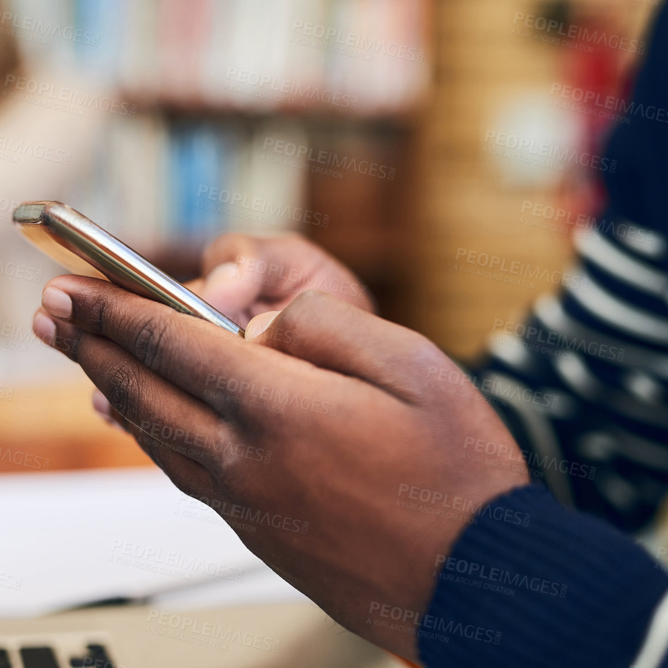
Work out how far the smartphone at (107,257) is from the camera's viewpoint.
Approx. 39.4 cm.
